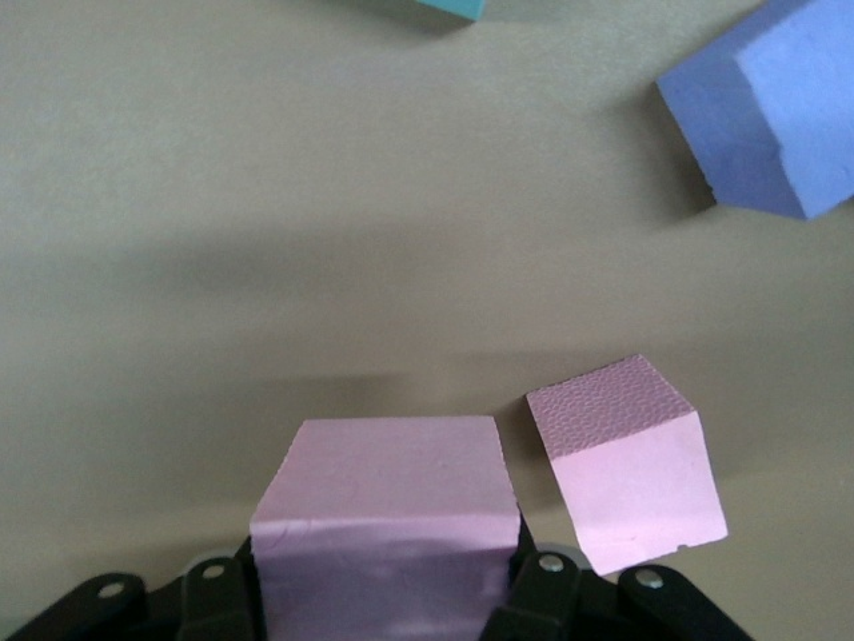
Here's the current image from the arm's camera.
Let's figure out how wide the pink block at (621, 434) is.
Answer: Around 5.8 cm across.
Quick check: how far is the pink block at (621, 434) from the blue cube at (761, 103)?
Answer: roughly 12.5 cm
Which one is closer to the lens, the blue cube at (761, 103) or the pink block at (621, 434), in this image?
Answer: That would be the blue cube.
